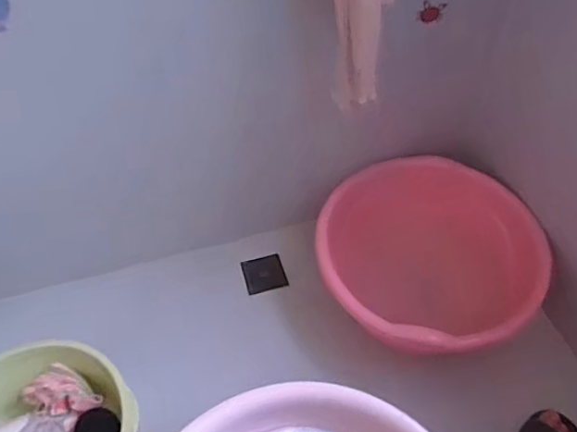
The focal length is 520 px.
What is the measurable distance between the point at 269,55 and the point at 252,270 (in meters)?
0.522

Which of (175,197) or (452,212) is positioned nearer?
(452,212)

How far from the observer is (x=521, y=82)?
1097mm

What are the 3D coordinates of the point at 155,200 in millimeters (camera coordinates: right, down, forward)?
(-351, -44, 1357)

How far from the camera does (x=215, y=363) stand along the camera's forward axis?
4.546 feet

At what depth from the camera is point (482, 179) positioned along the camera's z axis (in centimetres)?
111.2

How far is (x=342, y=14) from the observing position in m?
0.803

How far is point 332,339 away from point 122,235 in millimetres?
607

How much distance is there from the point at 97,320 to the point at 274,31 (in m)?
0.861

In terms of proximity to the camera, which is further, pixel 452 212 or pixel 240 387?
pixel 240 387

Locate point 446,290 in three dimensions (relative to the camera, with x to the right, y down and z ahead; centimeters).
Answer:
(34.7, 16.3, 113.5)

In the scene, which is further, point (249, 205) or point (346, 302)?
point (249, 205)

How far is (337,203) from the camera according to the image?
104.9 centimetres

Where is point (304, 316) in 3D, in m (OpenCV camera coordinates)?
(0.040, 0.256, 1.327)

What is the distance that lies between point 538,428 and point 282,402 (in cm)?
60.7

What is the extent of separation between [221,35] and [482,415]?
1063 millimetres

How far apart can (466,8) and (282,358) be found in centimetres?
94.1

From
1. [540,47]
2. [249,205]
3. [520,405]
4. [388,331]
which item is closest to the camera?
[388,331]

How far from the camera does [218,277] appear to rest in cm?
140.2

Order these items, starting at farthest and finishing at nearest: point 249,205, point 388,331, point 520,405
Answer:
point 249,205 > point 520,405 > point 388,331

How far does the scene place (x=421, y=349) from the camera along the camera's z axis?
926mm

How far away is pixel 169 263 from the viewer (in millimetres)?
1392

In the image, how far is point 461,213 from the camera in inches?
43.76
